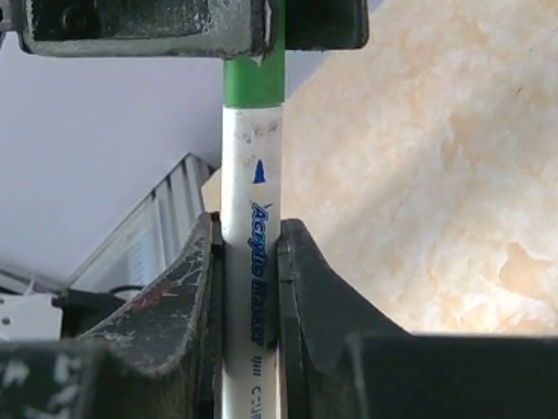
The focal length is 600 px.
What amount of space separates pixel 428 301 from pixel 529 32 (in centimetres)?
21.2

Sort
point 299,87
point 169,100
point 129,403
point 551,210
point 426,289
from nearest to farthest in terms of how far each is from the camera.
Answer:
point 129,403 → point 551,210 → point 426,289 → point 299,87 → point 169,100

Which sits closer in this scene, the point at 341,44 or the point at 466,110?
the point at 341,44

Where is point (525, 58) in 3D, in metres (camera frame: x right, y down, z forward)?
(0.179, -0.110, 0.423)

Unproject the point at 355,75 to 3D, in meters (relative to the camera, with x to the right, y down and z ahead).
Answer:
(0.073, -0.129, 0.561)

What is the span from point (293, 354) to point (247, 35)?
0.169 ft

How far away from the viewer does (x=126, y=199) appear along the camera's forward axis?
0.763m

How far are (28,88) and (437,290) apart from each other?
0.479m

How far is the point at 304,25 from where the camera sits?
110 millimetres

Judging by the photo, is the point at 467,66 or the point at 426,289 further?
the point at 467,66

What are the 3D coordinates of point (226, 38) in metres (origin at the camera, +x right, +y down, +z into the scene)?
(-0.009, -0.030, 0.103)

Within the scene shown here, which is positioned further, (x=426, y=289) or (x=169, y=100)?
(x=169, y=100)

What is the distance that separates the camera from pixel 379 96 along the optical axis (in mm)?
523

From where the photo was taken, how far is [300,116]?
23.58 inches

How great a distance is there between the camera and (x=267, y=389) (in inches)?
5.23

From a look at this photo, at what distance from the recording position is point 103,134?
691mm

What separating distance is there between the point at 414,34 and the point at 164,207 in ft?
1.189

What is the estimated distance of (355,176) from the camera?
19.88 inches

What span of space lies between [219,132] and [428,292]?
39.1 cm

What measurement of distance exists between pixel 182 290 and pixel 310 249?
0.107ft

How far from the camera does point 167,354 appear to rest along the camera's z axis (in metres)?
0.073

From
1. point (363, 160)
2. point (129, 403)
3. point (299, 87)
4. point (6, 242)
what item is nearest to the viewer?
point (129, 403)

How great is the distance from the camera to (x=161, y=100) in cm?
67.8
